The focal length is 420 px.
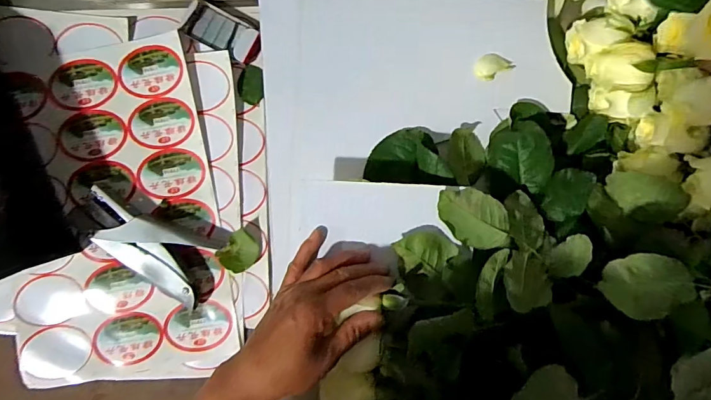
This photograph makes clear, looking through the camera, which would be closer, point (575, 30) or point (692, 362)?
point (692, 362)

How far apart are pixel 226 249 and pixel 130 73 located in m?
0.205

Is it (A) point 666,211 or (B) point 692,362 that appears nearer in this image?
(B) point 692,362

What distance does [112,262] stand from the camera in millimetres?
426

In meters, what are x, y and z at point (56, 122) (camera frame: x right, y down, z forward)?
(-0.302, -0.078, 0.406)

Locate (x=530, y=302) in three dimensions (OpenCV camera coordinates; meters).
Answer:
(0.140, 0.082, 0.350)

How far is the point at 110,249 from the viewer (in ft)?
1.363

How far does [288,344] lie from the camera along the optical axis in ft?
1.031

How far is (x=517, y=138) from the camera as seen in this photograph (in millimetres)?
413

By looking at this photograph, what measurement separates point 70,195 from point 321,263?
28.1 cm

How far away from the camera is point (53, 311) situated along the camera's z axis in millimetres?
451

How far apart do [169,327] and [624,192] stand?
0.470 metres

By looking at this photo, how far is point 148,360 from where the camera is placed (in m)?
0.438

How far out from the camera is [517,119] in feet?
1.368

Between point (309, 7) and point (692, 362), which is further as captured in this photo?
point (309, 7)

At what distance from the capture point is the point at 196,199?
0.436m

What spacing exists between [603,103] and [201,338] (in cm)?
46.9

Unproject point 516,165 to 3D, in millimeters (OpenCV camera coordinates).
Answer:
(155, -34, 412)

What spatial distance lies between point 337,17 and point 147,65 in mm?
202

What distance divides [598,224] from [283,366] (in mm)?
299

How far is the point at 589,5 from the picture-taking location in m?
0.443
